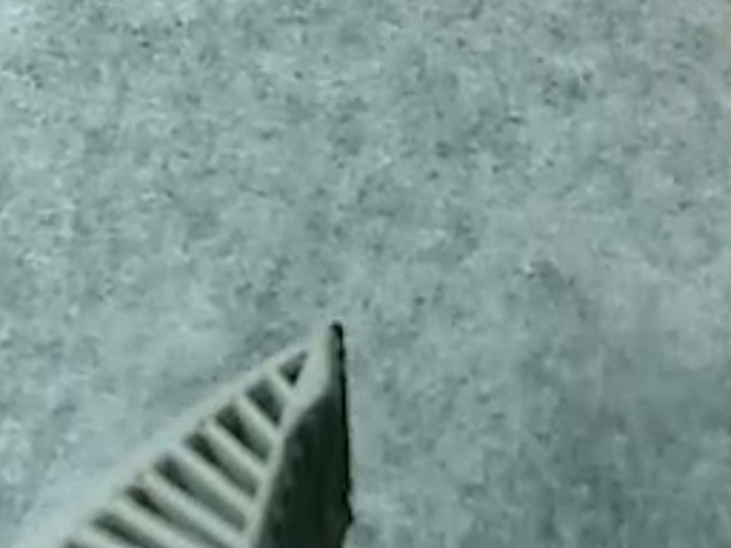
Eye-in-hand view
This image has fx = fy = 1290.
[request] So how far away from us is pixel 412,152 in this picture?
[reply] 20.5 cm
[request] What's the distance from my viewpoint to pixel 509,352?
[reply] 19.5 cm
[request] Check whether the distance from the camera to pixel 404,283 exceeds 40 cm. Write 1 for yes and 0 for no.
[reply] 0
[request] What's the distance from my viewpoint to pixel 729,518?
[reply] 18.4 cm
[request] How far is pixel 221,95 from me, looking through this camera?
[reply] 21.3 cm
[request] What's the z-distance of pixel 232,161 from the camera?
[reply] 21.0 cm
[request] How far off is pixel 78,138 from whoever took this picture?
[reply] 21.4 cm
